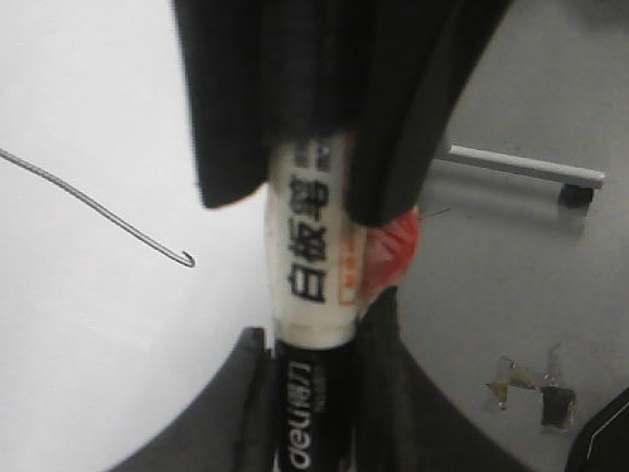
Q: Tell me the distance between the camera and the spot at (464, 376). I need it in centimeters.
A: About 112 centimetres
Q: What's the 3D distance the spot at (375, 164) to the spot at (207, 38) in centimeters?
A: About 3 centimetres
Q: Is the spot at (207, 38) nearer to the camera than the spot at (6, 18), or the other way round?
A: The spot at (207, 38)
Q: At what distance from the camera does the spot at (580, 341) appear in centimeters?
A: About 110 centimetres
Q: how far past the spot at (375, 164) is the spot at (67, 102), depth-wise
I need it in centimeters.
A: About 24 centimetres
